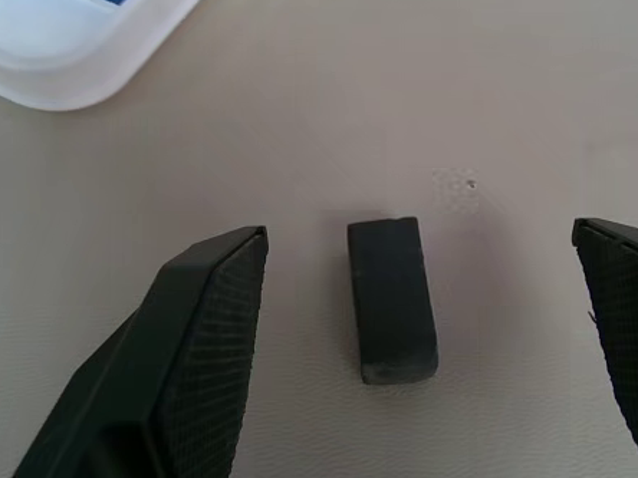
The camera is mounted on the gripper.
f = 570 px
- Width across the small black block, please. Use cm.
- 1.6 cm
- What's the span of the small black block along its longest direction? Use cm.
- 3.4 cm
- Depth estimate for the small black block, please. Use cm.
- 11.7 cm
